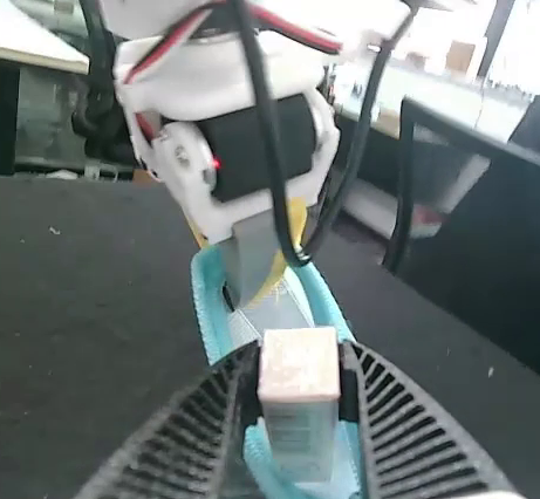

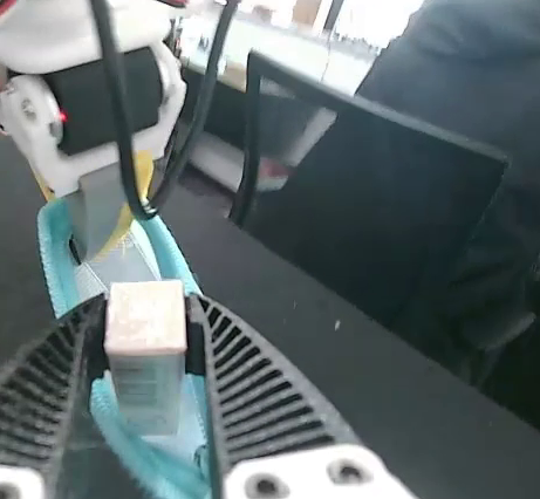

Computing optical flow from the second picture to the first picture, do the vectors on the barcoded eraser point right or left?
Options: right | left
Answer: right
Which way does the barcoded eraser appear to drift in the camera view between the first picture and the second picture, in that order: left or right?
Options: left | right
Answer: left
